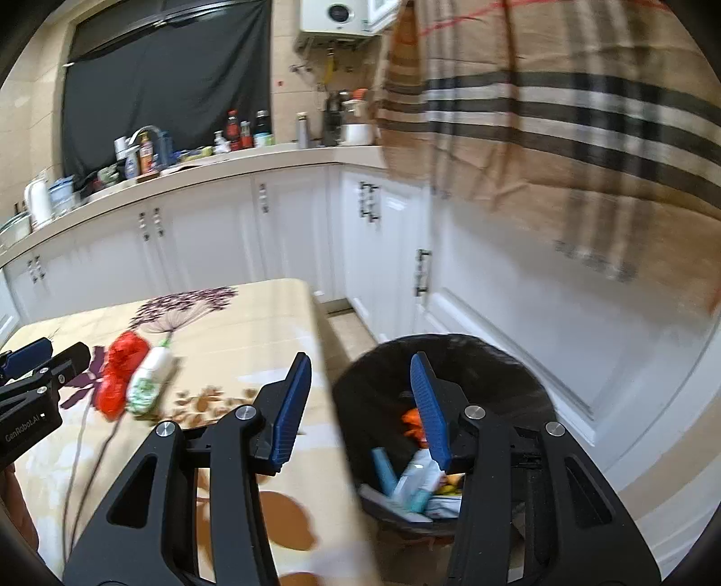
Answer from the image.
the orange scrap @ (412, 422) depth (from camera): 34.5 centimetres
the surface at (422, 378) or the surface at (550, 90) in front: the surface at (422, 378)
the surface at (538, 281) range from camera: 34.8 centimetres
range delta the surface at (218, 154) minus the surface at (422, 289): 62.5 centimetres
the surface at (572, 284) / the surface at (422, 378) distance: 32.1 centimetres
depth reading for the surface at (303, 199): 104.7 centimetres
